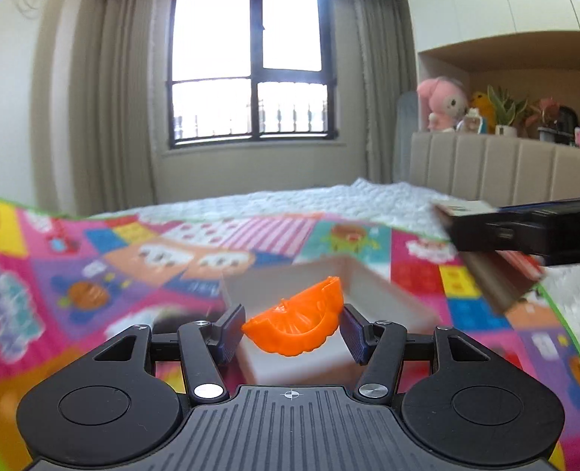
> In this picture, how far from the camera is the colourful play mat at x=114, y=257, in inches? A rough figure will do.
approximately 21 in
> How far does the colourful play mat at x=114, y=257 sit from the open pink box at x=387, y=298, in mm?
approximately 548 mm
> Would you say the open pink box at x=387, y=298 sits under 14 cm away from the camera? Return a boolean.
false
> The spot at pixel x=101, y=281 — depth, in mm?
approximately 443 mm
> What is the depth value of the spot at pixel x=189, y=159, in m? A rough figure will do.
approximately 1.96 m
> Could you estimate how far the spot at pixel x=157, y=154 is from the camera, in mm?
approximately 1849 mm
